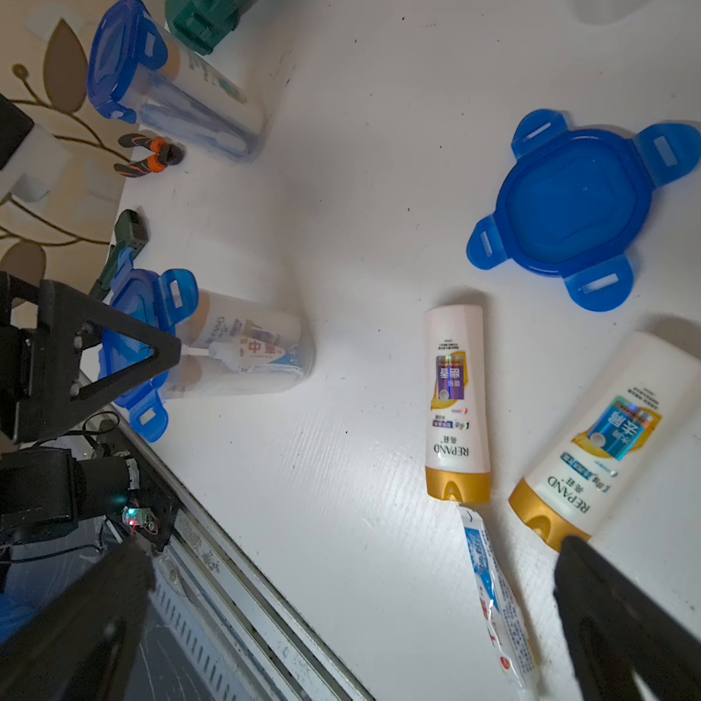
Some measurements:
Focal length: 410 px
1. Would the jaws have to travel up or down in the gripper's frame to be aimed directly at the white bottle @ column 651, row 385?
Down
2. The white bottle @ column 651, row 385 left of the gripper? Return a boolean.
False
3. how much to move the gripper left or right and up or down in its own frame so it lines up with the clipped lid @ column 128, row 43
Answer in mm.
Left by 175 millimetres, up by 135 millimetres
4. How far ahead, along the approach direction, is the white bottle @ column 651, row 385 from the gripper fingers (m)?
0.108 metres
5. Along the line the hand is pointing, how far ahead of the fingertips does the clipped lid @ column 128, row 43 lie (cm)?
31.6 centimetres
